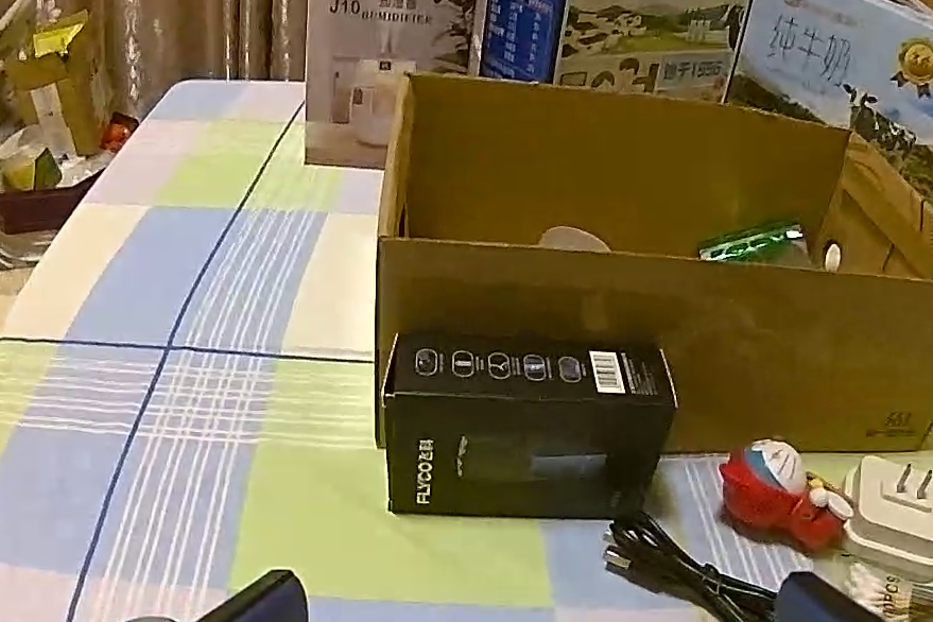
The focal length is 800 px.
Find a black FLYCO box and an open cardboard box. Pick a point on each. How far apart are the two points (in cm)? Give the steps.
Black FLYCO box: pixel (529, 426), depth ≈ 34.8 cm
Open cardboard box: pixel (672, 344), depth ≈ 38.2 cm
Difference in the image plane ≈ 7.9 cm
Depth difference = 38.2 - 34.8 = 3.4 cm
Straight-line distance = √(difference in the image plane² + depth difference²) = √(7.9² + 3.4²) = 8.6 cm
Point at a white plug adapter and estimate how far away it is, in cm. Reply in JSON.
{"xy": [900, 519], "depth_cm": 38.2}
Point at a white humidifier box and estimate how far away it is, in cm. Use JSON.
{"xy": [391, 47], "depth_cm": 57.3}
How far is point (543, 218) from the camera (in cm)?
56.3
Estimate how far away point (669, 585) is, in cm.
36.7
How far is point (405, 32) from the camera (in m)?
0.566
